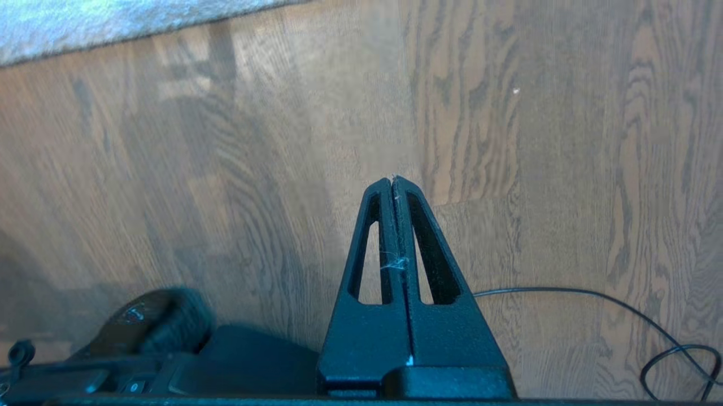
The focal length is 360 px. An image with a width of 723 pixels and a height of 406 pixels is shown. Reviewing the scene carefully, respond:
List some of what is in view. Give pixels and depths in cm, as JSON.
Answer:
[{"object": "floor", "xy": [226, 168], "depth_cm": 46.9}]

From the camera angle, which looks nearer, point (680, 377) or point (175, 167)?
point (175, 167)

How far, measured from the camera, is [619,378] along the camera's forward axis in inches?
24.62

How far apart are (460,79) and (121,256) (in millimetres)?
526

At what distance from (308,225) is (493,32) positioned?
326 millimetres

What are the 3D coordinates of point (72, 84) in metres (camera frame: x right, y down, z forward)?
(-0.345, -0.146, 0.428)

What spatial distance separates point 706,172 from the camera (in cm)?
47.0

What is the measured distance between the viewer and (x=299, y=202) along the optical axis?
48.7 centimetres

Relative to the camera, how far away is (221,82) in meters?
0.42

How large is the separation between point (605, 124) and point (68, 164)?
68.4 centimetres

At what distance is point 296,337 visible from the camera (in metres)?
0.58

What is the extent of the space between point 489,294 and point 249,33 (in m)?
0.48

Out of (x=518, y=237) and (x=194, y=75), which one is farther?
(x=518, y=237)

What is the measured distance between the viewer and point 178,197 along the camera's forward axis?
1.599 ft

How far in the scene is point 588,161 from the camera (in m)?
0.46

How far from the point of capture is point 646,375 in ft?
2.05

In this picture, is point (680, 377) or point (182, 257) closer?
point (182, 257)

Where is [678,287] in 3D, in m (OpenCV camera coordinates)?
(0.479, 0.122, 0.548)
